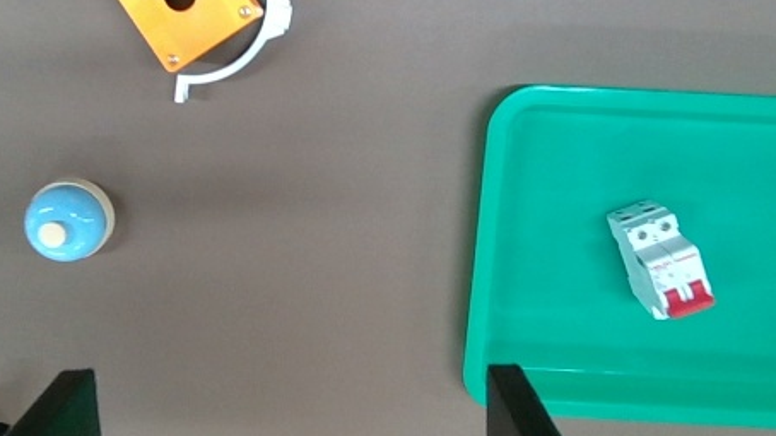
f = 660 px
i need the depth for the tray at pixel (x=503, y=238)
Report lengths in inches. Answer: Around 20.6 inches.
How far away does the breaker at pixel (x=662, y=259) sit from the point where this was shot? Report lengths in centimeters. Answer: Around 45.4 centimeters.
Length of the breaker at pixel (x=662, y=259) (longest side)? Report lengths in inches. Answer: Around 3.4 inches.
